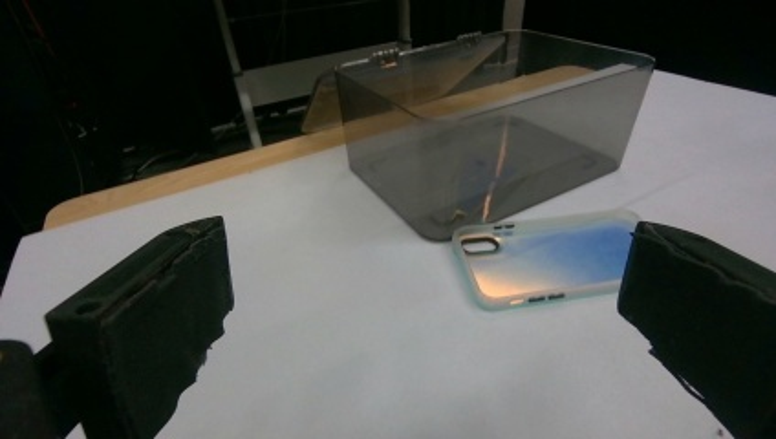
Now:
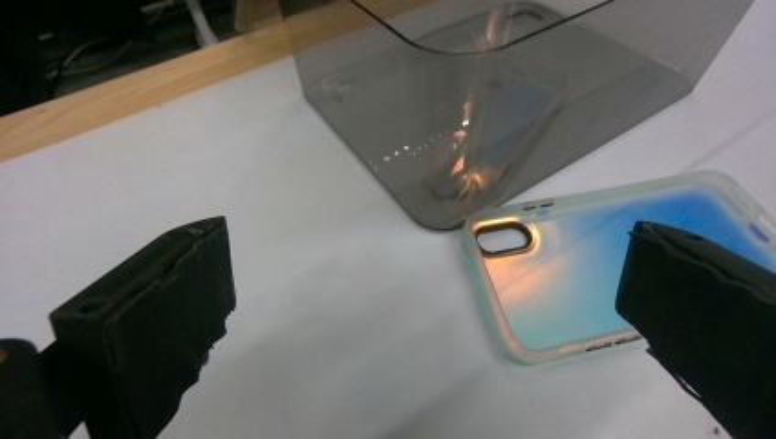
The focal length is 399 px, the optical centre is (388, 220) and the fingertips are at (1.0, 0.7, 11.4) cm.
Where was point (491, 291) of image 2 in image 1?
[470, 272]
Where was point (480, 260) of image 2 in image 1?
[463, 256]
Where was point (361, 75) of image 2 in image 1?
[391, 155]
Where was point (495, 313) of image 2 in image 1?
[471, 284]
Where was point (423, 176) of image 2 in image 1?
[429, 212]
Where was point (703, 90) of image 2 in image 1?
[627, 168]
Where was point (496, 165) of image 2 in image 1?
[477, 206]
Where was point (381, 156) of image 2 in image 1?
[401, 201]
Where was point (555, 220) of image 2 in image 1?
[516, 236]
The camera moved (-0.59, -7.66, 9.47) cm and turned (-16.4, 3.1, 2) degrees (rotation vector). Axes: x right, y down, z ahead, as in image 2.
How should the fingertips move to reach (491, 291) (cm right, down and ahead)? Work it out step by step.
Same point in image 1: (470, 272)
Lens distortion: small
With the camera's turn undone = (470, 272) rotated by (16.4, -3.1, -2) degrees = (448, 155)
Shift in y = 155 - 291 = -136 px
Pixels from centre = 155 - 220 = -65 px
Depth = (focal length * move down - pixels from centre * move ahead) / shift = (399 * (-7.66) - (-65) * 9.47) / (-136) = (-3056.34 - (-615.55)) / (-136) = -2440.79 / (-136) = 17.9 cm
Right of the camera = (x - centre x) * depth / focal length = (491 - 388) * 17.9 / 399 = 4.6 cm
Down from the camera = (y - centre y) * depth / focal length = (291 - 220) * 17.9 / 399 = 3.2 cm
Offset = (right, down, depth) - fingertips = (4.6, 3.2, 17.9) - (1.0, 0.7, 11.4) = (3.6, 2.5, 6.5) cm
Is that point where the fingertips would close? no
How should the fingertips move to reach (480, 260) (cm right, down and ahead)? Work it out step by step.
Same point in image 1: (463, 256)
Lens distortion: small
With the camera's turn undone = (463, 256) rotated by (16.4, -3.1, -2) degrees = (441, 139)
Shift in y = 139 - 260 = -121 px
Pixels from centre = 139 - 220 = -81 px
Depth = (focal length * move down - pixels from centre * move ahead) / shift = (399 * (-7.66) - (-81) * 9.47) / (-121) = (-3056.34 - (-767.07)) / (-121) = -2289.27 / (-121) = 18.9 cm
Right of the camera = (x - centre x) * depth / focal length = (480 - 388) * 18.9 / 399 = 4.4 cm
Down from the camera = (y - centre y) * depth / focal length = (260 - 220) * 18.9 / 399 = 1.9 cm
Offset = (right, down, depth) - fingertips = (4.4, 1.9, 18.9) - (1.0, 0.7, 11.4) = (3.4, 1.2, 7.5) cm
Is that point where the fingertips would close? no
